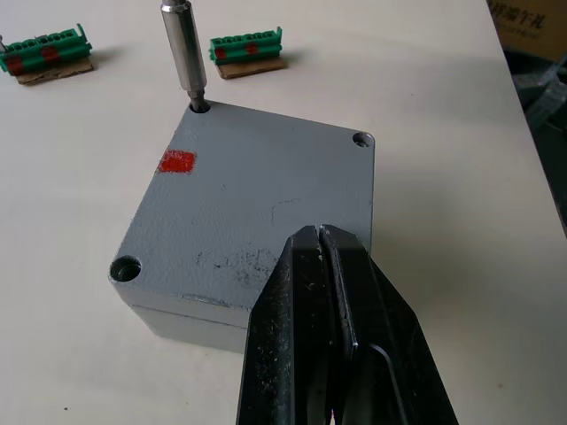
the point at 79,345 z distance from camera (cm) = 14
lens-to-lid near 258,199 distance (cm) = 11
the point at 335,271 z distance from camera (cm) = 8
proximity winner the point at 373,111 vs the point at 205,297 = point at 205,297
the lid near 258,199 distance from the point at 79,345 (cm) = 9
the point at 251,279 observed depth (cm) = 10
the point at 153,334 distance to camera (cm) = 14
